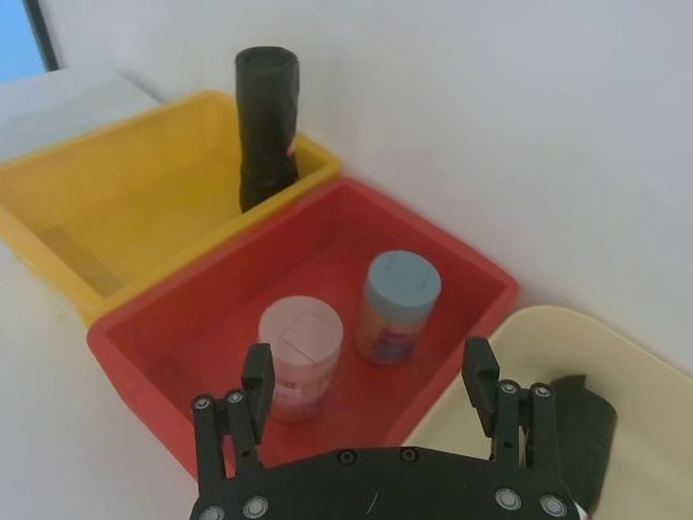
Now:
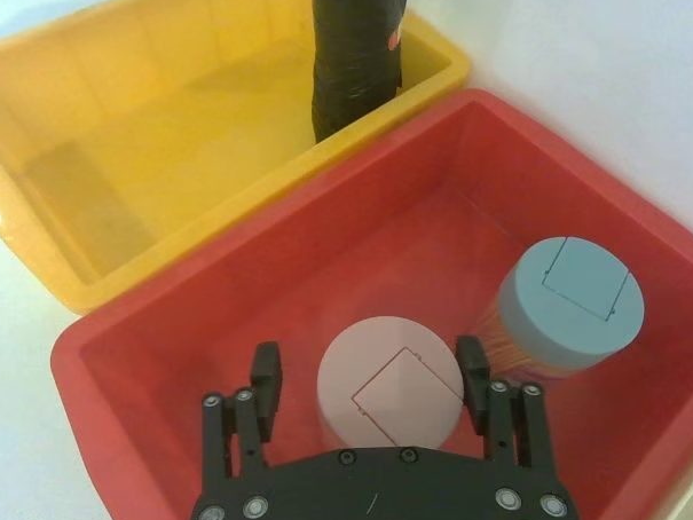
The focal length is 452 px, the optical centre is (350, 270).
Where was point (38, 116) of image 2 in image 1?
[35, 208]
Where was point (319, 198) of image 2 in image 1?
[250, 242]
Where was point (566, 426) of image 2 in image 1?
[423, 376]
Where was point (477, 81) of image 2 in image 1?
[344, 173]
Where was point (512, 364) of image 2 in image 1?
[378, 328]
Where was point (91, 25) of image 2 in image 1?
[81, 146]
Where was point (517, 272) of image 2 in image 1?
[370, 268]
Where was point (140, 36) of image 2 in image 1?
[113, 152]
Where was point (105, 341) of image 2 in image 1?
[120, 330]
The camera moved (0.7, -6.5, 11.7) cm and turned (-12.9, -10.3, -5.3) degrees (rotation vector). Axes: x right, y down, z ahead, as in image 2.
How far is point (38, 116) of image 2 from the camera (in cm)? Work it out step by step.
Same point in image 1: (35, 208)
Lens distortion: small
Without the rotation = (35, 208) rotated by (12.9, 10.3, 5.3) degrees = (140, 86)
Disparity in x = 140 - 38 = 102 px
Pixels from centre = 140 - 350 = -210 px
Depth = (focal length · move right - pixels from centre · move ahead) / disparity = (452 · 0.7 - (-210) · 11.7) / 102 = (316.4 - (-2457)) / 102 = 2773.4 / 102 = 27.2 cm
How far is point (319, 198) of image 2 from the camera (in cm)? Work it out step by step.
Same point in image 1: (250, 242)
Lens distortion: small
Without the rotation = (250, 242) rotated by (12.9, 10.3, 5.3) degrees = (338, 133)
Disparity in y = 133 - 198 = -65 px
Pixels from centre = 133 - 270 = -137 px
Depth = (focal length · move down - pixels from centre · move ahead) / disparity = (452 · (-6.5) - (-137) · 11.7) / (-65) = (-2938 - (-1602.9)) / (-65) = -1335.1 / (-65) = 20.5 cm
